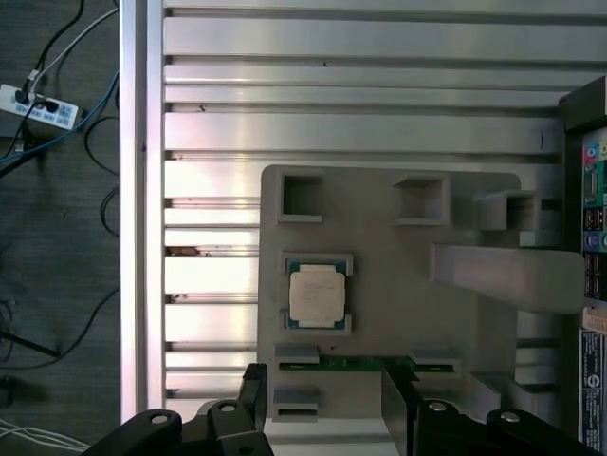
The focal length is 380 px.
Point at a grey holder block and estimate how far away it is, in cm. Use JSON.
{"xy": [527, 277], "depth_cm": 17.5}
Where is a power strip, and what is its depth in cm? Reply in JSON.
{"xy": [64, 118], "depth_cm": 109.3}
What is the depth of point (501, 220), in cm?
27.4
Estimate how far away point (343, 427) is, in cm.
31.7
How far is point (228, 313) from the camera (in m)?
0.313
